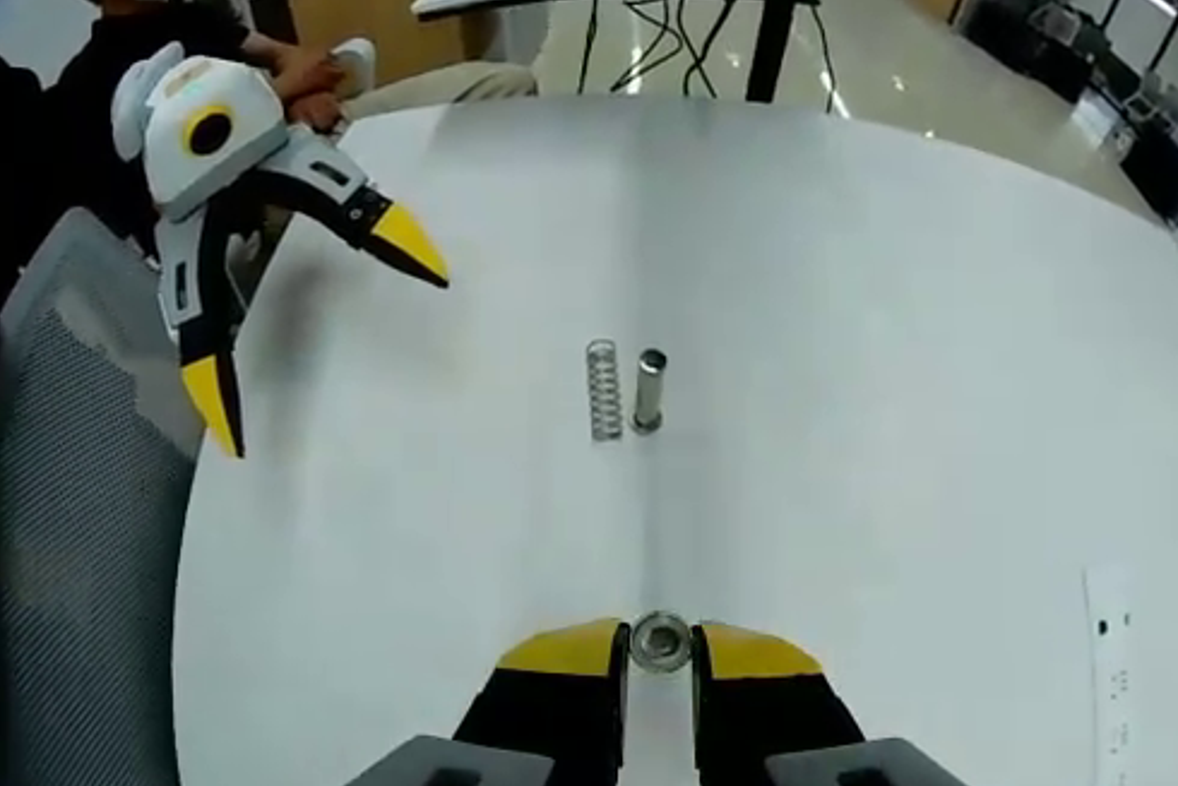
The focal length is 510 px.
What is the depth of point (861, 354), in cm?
28.9
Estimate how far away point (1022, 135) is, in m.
2.18
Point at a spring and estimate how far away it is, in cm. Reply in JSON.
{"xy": [607, 407], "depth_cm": 25.9}
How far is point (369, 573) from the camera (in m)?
0.21
